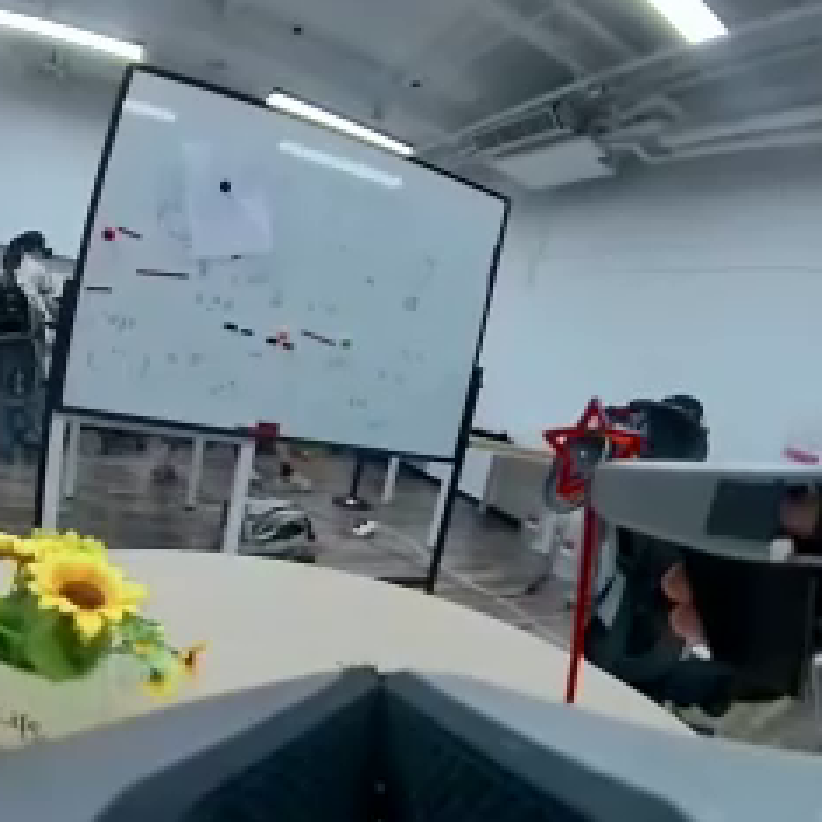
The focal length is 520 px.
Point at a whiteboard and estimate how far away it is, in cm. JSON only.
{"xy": [288, 288], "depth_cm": 137.0}
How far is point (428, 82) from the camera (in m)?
3.809
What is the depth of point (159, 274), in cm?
122.4
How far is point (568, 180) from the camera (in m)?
3.841
